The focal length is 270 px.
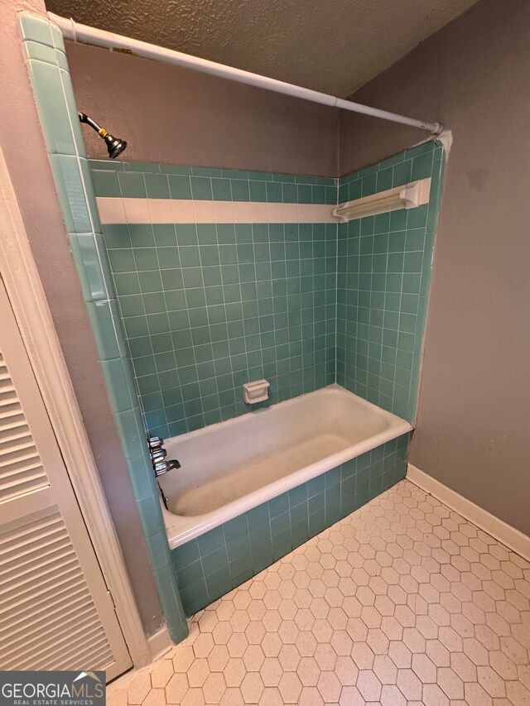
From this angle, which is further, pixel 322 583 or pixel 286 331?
pixel 286 331

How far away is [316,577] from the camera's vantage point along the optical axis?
1256 millimetres

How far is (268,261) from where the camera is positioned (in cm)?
171

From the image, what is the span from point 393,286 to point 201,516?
153 cm

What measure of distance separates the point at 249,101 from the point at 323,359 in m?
1.62

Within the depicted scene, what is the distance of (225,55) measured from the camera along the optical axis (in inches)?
49.0

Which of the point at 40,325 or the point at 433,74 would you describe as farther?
the point at 433,74

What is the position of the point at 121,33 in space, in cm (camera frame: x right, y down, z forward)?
(-61, -135, 116)

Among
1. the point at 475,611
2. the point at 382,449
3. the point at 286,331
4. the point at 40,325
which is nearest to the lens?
the point at 40,325

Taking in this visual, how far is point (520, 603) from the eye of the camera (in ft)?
3.64

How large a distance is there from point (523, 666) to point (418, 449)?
881 mm

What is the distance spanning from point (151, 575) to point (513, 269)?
178cm

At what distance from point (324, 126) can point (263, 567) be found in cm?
248

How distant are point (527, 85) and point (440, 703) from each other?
6.90 ft

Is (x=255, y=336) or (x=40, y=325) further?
(x=255, y=336)

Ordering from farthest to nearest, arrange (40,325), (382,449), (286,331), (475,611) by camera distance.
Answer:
(286,331) > (382,449) > (475,611) > (40,325)

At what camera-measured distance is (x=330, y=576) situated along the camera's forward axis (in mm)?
1255

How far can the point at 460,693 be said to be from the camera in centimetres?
89

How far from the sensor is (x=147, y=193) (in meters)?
1.34

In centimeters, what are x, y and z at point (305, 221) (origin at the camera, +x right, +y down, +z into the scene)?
(26, -85, 176)

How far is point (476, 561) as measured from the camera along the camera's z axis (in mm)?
1269

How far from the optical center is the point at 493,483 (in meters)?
1.33

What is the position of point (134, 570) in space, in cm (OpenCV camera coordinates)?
(-42, 71, 89)
